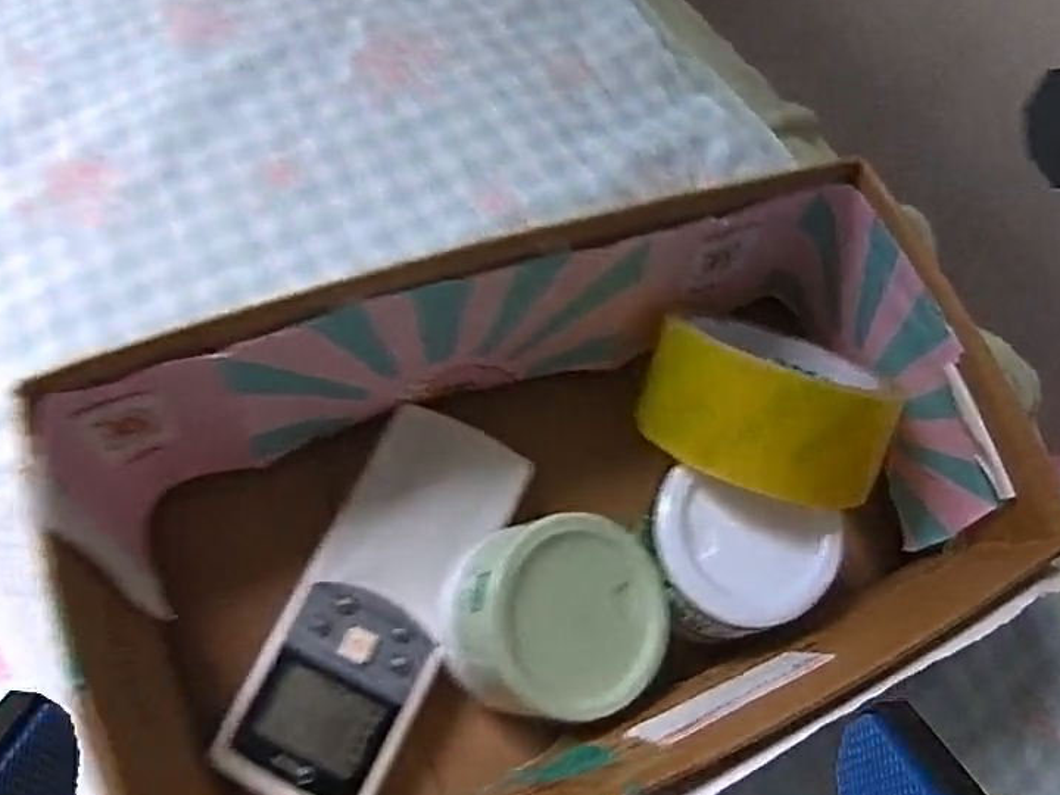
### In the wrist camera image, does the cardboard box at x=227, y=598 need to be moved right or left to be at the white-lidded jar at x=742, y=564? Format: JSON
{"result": "right"}

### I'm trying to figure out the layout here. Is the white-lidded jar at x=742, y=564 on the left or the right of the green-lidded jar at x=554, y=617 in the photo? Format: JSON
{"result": "right"}

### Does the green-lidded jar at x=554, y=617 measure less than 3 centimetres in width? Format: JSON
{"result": false}

